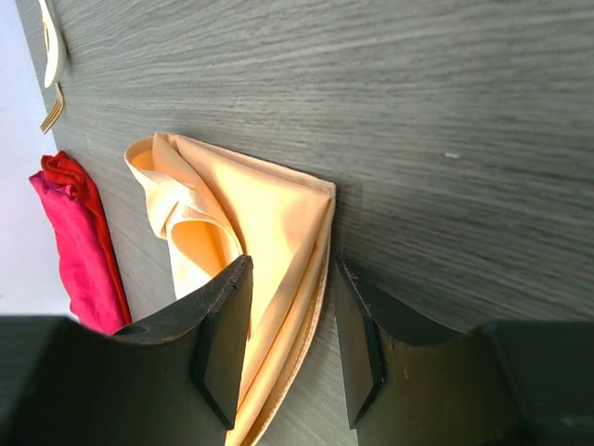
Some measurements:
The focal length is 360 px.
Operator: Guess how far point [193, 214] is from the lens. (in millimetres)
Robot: That's 193 millimetres.
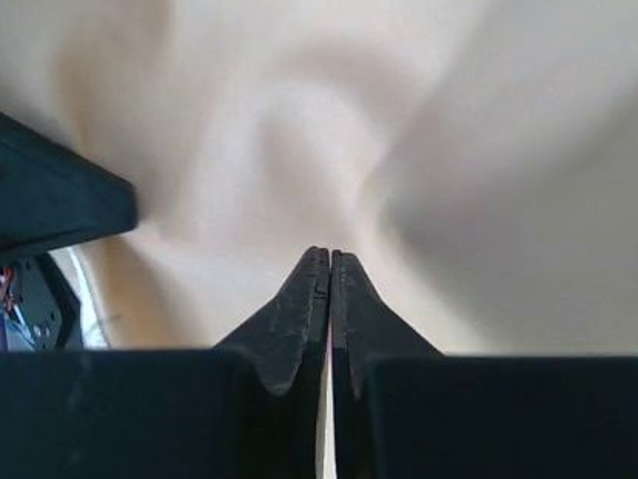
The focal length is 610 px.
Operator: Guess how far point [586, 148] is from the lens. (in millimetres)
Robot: That's 124 millimetres.
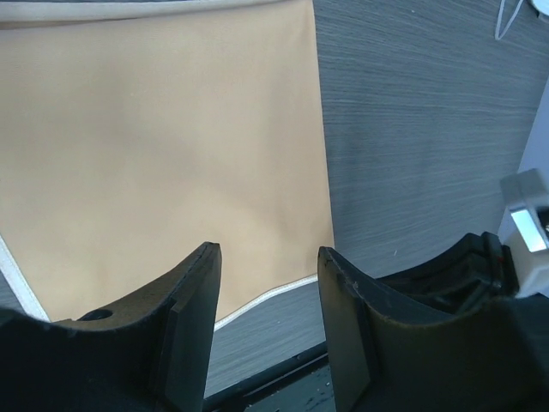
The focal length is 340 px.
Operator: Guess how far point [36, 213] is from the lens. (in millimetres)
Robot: That's 193 millimetres.
